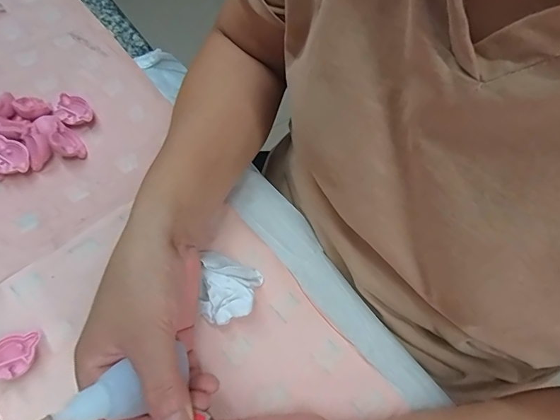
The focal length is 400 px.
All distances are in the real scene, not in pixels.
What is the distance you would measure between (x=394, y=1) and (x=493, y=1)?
0.163ft

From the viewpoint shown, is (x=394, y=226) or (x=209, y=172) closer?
(x=394, y=226)

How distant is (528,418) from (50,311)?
0.326m

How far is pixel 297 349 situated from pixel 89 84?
0.317m

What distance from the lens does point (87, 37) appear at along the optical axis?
16.69 inches

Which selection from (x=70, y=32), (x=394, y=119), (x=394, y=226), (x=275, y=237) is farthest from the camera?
(x=70, y=32)

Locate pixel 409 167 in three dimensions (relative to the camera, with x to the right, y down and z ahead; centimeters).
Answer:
(7.4, -2.4, 22.3)

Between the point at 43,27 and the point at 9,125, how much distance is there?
147mm

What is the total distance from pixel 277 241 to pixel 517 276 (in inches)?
7.08

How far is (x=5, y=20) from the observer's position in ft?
1.418

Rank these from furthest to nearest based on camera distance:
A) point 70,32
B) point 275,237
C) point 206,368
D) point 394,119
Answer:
point 70,32, point 275,237, point 206,368, point 394,119

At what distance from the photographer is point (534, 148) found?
166 millimetres

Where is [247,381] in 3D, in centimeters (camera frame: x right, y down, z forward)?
(-2.3, 11.9, 28.1)

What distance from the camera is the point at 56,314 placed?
0.295 meters

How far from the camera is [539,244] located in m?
0.179

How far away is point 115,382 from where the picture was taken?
22.1 centimetres

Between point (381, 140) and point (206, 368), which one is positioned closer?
point (381, 140)

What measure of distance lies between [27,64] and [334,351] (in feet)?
1.303

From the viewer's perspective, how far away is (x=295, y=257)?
12.56 inches

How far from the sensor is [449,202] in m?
0.206

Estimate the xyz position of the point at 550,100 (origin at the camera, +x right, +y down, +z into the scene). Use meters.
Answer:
(0.107, -0.043, 0.152)

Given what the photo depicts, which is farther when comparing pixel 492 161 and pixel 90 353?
pixel 90 353

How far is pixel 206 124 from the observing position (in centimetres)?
30.4
